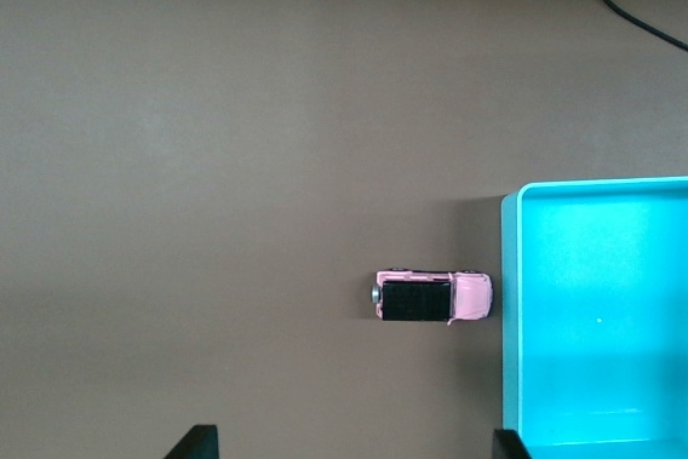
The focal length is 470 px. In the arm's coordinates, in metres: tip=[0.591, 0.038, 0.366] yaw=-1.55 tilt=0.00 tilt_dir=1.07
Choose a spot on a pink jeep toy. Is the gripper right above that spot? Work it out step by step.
Pink jeep toy: at (405, 294)
Where the gripper would land: (378, 287)
Gap right in the picture ≈ 0.028 m
Gap up in the picture ≈ -0.008 m
Picture right, in the arm's axes = (cos(yaw), sin(yaw)) = (cos(-1.55), sin(-1.55)) = (0.021, -1.000)
Picture up, in the arm's axes = (-sin(yaw), cos(yaw)) = (1.000, 0.021)
Move = gap right · picture right + gap up · picture up = 0.028 · (0.021, -1.000) + (-0.008) · (1.000, 0.021) = (-0.007, -0.028) m
Goal = tip + move = (0.591, 0.038) + (-0.007, -0.028) = (0.584, 0.010) m
Length of the move = √((-0.007)² + (-0.028)²) = 0.029 m
Lined up (within 0.02 m)? 0.029 ≥ 0.02, so no
